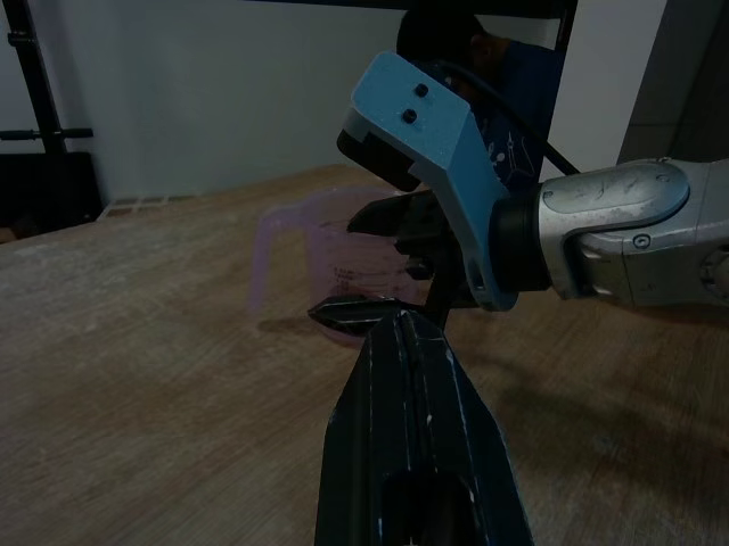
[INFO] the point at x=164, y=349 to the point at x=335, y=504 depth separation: 281 millimeters.
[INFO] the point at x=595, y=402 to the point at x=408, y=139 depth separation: 138 millimeters.
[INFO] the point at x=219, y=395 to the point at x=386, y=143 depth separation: 122 millimeters.
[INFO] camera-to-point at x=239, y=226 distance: 566 millimeters.
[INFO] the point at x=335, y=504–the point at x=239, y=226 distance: 533 millimeters.
